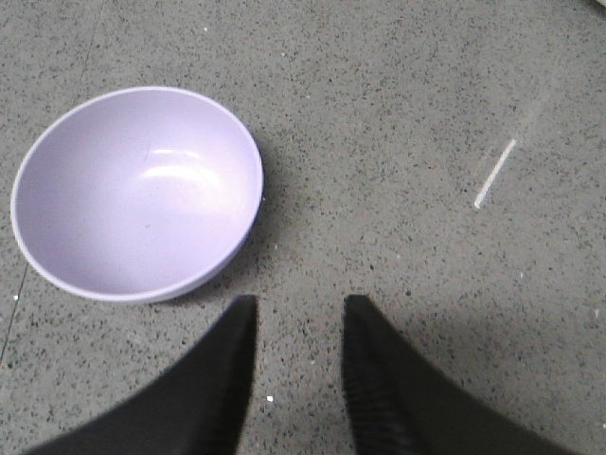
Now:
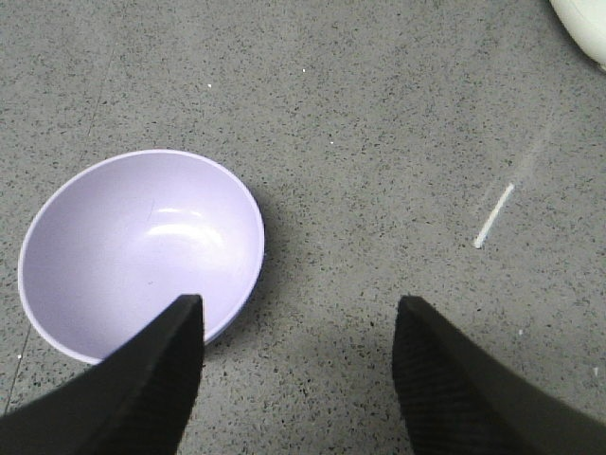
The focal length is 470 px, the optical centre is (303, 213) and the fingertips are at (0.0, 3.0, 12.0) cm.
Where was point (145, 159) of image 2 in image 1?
[140, 100]
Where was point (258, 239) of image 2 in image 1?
[257, 184]
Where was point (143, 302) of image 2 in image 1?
[141, 245]
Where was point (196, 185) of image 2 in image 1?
[193, 125]
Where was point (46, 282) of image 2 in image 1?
[41, 220]
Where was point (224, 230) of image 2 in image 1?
[223, 173]
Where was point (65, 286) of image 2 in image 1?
[61, 226]
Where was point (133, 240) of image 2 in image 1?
[129, 181]
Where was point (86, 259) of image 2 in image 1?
[81, 200]
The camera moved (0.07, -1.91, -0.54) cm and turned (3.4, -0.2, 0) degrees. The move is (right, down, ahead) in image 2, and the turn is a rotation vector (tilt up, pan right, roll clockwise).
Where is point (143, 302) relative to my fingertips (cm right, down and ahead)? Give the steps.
Match in image 1: (141, 245)
Lens distortion: small
Corrected for the turn = (141, 245) rotated by (-3.4, 0.2, 0) degrees = (142, 273)
Shift in y = 273 − 302 = -29 px
Pixels from centre = 273 − 213 = 60 px
Depth = (focal length × move down − pixels from centre × move ahead) ÷ shift = (470 × (-1.91) − 60 × (-0.54)) ÷ (-29) = (-897.7 − (-32.4)) ÷ (-29) = -865.3 ÷ (-29) = 29.8 cm
Right of the camera = (x − centre x) × depth ÷ focal length = (143 − 303) × 29.8 ÷ 470 = -10.1 cm
Down from the camera = (y − centre y) × depth ÷ focal length = (302 − 213) × 29.8 ÷ 470 = 5.6 cm
From the fingertips = (right, down, depth) − fingertips = (-10.1, 5.6, 29.8) − (0.0, 3.0, 12.0) = (-10.1, 2.6, 17.8) cm
Between the fingers? no
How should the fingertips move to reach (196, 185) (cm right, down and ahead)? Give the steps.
Match in image 1: (193, 125)
Lens distortion: small
Corrected for the turn = (193, 125) rotated by (-3.4, 0.2, 0) degrees = (196, 154)
Shift in y = 154 − 185 = -31 px
Pixels from centre = 154 − 213 = -59 px
Depth = (focal length × move down − pixels from centre × move ahead) ÷ shift = (470 × (-1.91) − (-59) × (-0.54)) ÷ (-31) = (-897.7 − 31.86) ÷ (-31) = -929.56 ÷ (-31) = 30.0 cm
Right of the camera = (x − centre x) × depth ÷ focal length = (196 − 303) × 30.0 ÷ 470 = -6.8 cm
Down from the camera = (y − centre y) × depth ÷ focal length = (185 − 213) × 30.0 ÷ 470 = -1.8 cm
From the fingertips = (right, down, depth) − fingertips = (-6.8, -1.8, 30.0) − (0.0, 3.0, 12.0) = (-6.8, -4.8, 18.0) cm
Between the fingers? no
